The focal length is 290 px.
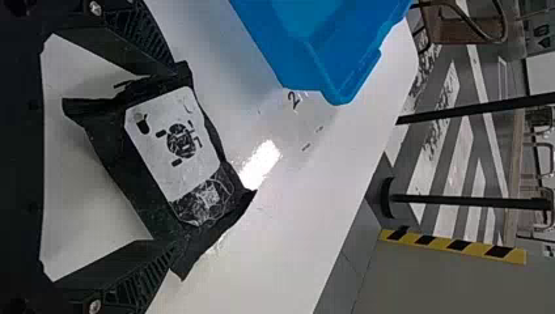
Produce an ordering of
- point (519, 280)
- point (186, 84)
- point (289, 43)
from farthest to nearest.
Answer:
1. point (519, 280)
2. point (289, 43)
3. point (186, 84)

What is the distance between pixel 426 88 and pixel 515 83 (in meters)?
5.125

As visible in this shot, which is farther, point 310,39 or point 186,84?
point 310,39

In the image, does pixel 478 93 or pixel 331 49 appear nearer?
pixel 331 49

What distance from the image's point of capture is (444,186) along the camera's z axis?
311.0 cm

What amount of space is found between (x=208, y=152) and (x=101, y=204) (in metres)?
0.079

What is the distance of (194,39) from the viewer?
9.49 inches

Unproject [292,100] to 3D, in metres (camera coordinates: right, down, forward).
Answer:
(0.012, -0.063, 0.323)

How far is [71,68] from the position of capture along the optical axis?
18.0 cm

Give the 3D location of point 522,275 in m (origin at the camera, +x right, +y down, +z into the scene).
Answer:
(1.195, 0.595, 1.400)

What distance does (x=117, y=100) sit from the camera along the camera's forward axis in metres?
0.174

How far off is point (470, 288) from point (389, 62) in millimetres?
1519

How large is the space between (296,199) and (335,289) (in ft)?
4.983

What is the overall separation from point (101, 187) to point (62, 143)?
0.118 ft

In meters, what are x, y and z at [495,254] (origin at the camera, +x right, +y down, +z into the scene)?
(1.161, 0.539, 1.532)

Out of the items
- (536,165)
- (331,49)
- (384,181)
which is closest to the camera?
(331,49)

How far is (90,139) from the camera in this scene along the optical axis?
0.570 ft

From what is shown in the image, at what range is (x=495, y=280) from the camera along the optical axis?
144.0cm

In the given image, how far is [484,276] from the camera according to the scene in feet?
4.850

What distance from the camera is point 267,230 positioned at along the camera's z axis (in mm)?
288

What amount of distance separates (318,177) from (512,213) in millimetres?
6904

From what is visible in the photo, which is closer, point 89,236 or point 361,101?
point 89,236

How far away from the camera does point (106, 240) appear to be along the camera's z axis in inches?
7.47
